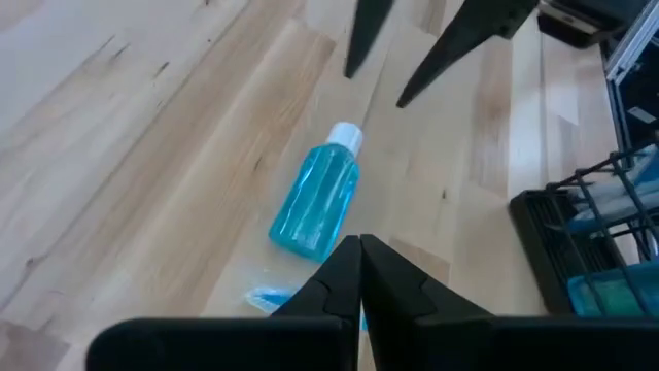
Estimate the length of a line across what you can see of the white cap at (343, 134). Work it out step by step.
Actual span ~ 2.1 cm
Endpoints: (332, 129), (360, 143)
Span in pixels = sqrt((360 - 332)**2 + (143 - 129)**2) = 31 px
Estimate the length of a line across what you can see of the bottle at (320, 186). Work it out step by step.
Actual span ~ 3.4 cm
Endpoints: (297, 175), (349, 201)
Span in pixels = sqrt((349 - 297)**2 + (201 - 175)**2) = 58 px
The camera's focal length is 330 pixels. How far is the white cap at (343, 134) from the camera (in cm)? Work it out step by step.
Depth = focal length * actual span / span in pixels = 330 * 2.1 / 31 = 22.4 cm
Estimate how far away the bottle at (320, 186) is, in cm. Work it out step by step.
Depth = focal length * actual span / span in pixels = 330 * 3.4 / 58 = 19.3 cm
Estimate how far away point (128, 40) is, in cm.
21.8
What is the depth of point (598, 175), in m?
0.226
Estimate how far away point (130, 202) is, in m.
0.177
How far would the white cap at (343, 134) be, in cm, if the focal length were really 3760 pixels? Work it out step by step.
Depth = focal length * actual span / span in pixels = 3760 * 2.1 / 31 = 254.7 cm
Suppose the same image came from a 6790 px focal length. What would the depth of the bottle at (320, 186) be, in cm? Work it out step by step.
Depth = focal length * actual span / span in pixels = 6790 * 3.4 / 58 = 398.0 cm
